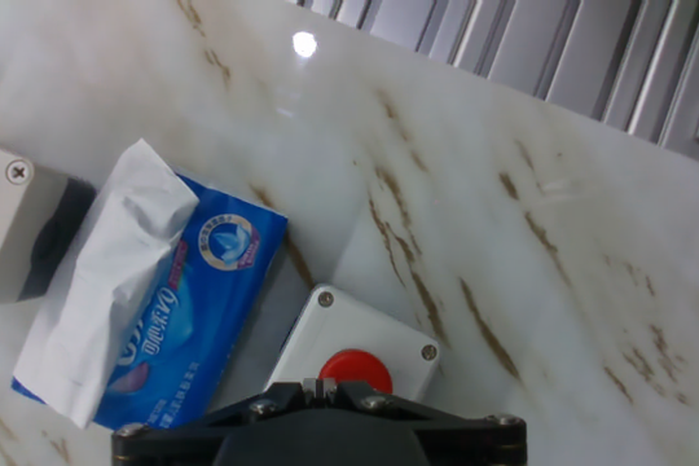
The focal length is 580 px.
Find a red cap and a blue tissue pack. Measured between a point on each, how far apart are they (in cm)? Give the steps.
Red cap: pixel (354, 364), depth ≈ 26.2 cm
Blue tissue pack: pixel (203, 290), depth ≈ 30.4 cm
Difference in the image plane ≈ 8.2 cm
Depth difference = 30.4 - 26.2 = 4.2 cm
Straight-line distance = sqrt(difference in the image plane^2 + depth difference^2) = sqrt(8.2^2 + 4.2^2) = 9.2 cm
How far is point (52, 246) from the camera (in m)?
0.320
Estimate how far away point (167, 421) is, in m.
0.308
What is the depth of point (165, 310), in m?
0.299
